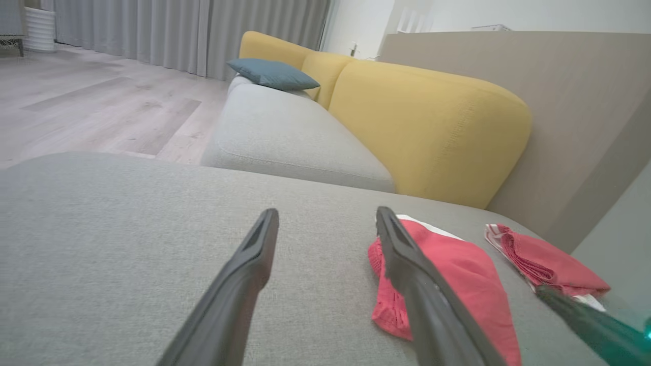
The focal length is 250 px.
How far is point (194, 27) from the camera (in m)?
3.00
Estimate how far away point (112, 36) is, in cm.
283.3
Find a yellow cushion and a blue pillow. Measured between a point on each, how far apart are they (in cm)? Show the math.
Yellow cushion: pixel (441, 123), depth ≈ 69.7 cm
Blue pillow: pixel (272, 74), depth ≈ 157.6 cm
Difference in the image plane ≈ 87.4 cm
Depth difference = 157.6 − 69.7 = 87.9 cm
Distance = √(difference in the image plane² + depth difference²) = √(87.4² + 87.9²) = 124.0 cm
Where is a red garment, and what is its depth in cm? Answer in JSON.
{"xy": [536, 253], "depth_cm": 40.9}
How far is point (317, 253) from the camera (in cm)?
29.8
